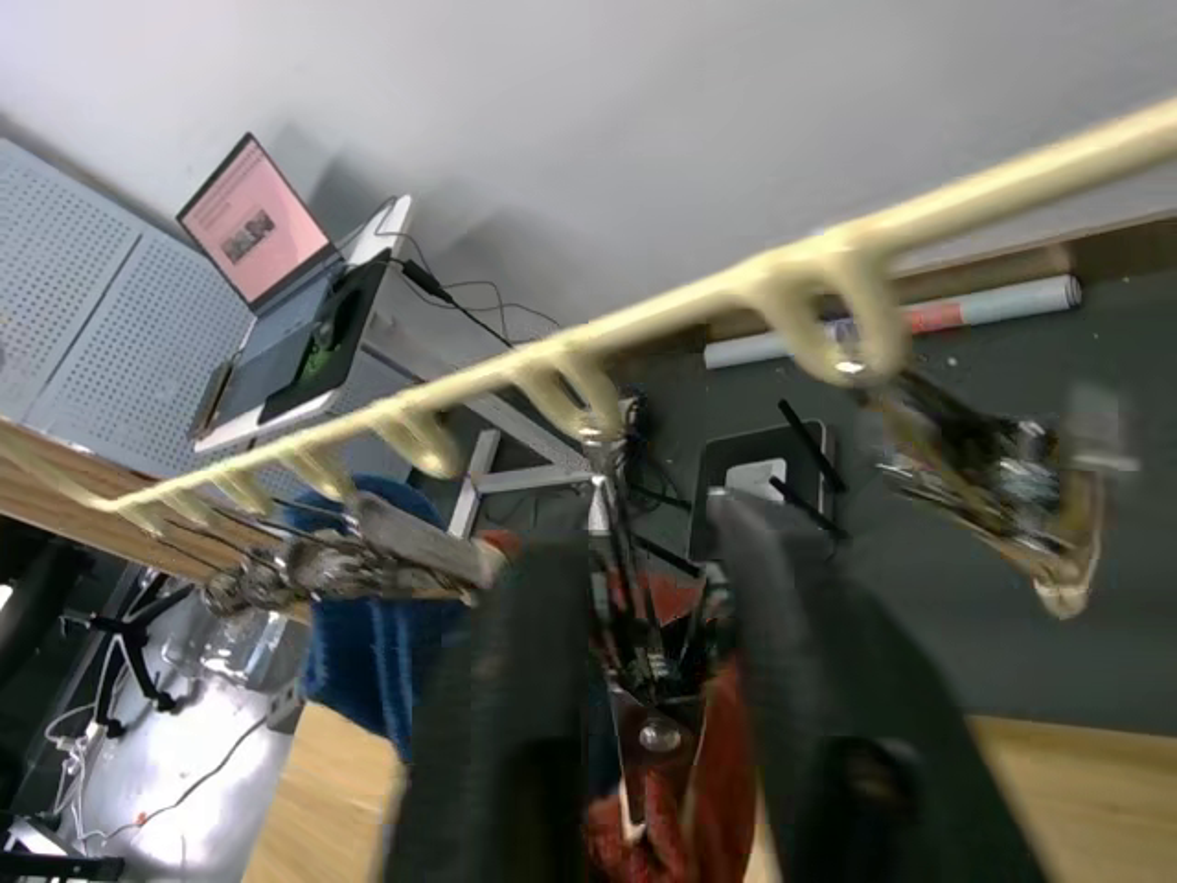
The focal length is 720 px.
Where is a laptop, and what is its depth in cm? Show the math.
Location: (247, 219)
Edge pixels: (240, 141), (287, 383)
Span in the image = sqrt((287 - 240)**2 + (383 - 141)**2) = 247 px
Real span ~ 39.5 cm
Depth = focal length * real span / span in the image = 720 * 39.5 / 247 = 115.1 cm
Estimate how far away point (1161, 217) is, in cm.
87.6
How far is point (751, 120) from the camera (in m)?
0.908
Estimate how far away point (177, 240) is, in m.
1.531
